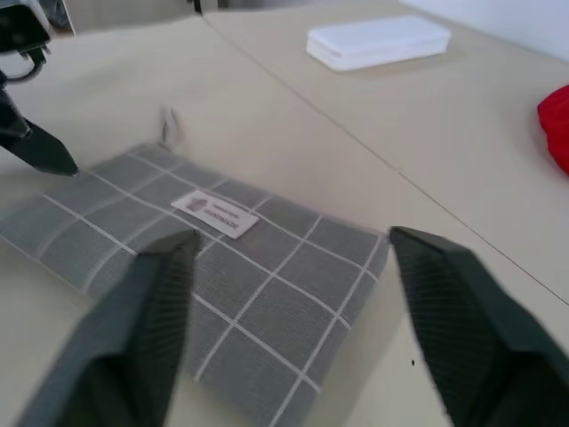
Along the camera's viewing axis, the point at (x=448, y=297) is 71 millimetres out.
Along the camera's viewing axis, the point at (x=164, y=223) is 224 millimetres out.
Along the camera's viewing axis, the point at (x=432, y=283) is 77 millimetres out.
